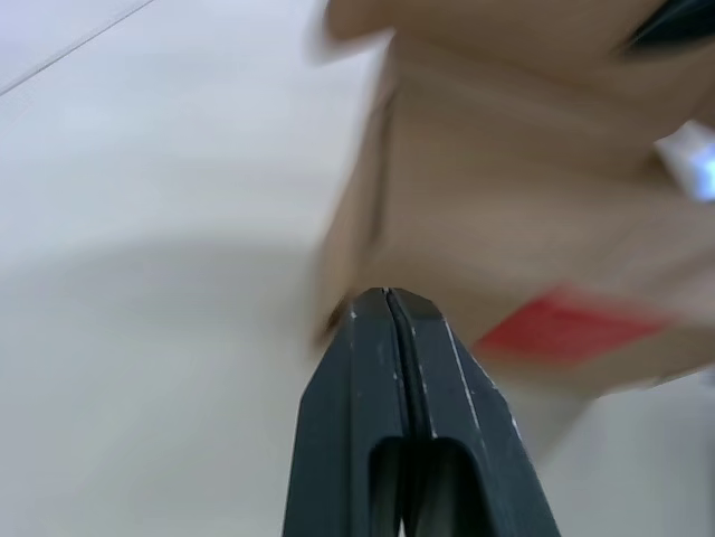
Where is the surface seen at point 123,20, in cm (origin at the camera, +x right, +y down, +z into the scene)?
(-12.8, -13.6, 23.8)

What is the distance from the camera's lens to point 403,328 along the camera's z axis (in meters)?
0.072

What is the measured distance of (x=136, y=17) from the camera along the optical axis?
0.790 ft

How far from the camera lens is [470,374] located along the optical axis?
65 millimetres

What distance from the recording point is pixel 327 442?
2.26 inches

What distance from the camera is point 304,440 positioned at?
0.193 feet

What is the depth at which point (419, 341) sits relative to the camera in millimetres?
69

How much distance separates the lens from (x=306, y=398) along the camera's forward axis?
0.208 feet

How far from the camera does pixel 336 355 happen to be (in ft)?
0.226

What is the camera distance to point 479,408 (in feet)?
0.198
